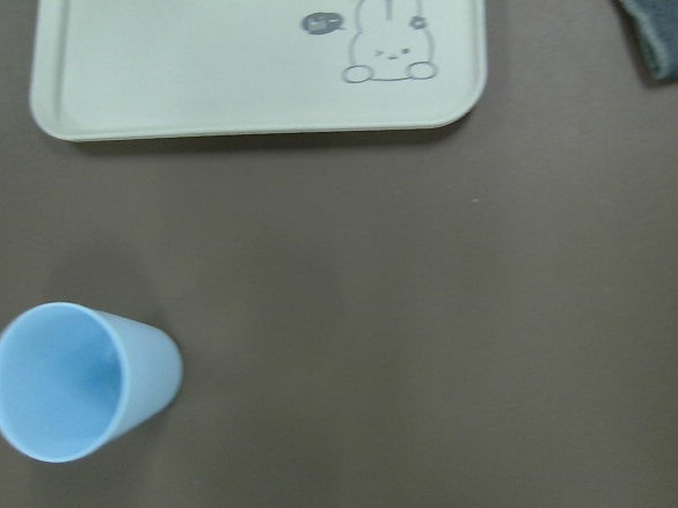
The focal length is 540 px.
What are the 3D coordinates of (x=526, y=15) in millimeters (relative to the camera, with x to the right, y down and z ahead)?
(119, -151, 339)

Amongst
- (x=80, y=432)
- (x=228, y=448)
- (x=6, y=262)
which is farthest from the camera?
(x=6, y=262)

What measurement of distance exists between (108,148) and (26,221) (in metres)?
0.076

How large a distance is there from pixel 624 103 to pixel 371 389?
0.230 metres

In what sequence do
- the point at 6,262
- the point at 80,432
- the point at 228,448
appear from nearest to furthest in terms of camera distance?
1. the point at 80,432
2. the point at 228,448
3. the point at 6,262

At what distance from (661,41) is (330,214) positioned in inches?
8.61

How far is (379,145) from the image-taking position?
341mm

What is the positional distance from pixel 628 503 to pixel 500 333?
113mm

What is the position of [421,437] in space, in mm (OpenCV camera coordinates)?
(48, 107, 311)

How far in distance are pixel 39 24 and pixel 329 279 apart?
27.9 centimetres

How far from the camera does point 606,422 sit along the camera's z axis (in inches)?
11.70

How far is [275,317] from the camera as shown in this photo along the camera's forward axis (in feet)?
1.097

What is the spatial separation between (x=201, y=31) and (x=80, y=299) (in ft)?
0.654

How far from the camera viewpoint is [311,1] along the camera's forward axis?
1.187 ft

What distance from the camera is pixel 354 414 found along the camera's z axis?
1.044 ft

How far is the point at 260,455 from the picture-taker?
12.71 inches

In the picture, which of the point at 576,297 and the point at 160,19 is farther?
the point at 160,19

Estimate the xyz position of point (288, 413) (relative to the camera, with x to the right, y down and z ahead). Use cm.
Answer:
(-3.1, 9.7, 32.4)

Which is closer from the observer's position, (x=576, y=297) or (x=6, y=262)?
(x=576, y=297)

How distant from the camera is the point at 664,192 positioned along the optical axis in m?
0.311

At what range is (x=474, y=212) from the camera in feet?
1.068

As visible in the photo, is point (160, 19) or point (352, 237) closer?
point (352, 237)

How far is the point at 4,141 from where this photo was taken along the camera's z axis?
0.383 m
